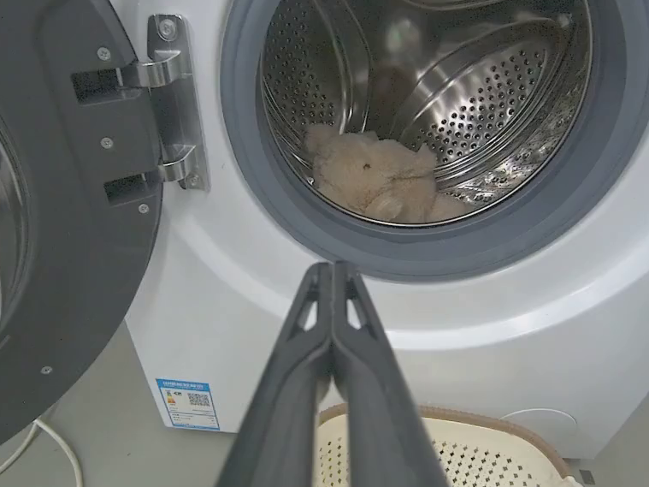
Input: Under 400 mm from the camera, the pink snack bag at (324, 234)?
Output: No pink snack bag in view, so I can't say.
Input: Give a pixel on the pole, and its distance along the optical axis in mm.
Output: This photo doesn't show any pole.
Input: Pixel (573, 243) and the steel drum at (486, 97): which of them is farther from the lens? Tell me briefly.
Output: The steel drum at (486, 97) is further away.
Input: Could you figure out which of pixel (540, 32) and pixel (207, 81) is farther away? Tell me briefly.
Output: Farther: pixel (540, 32)
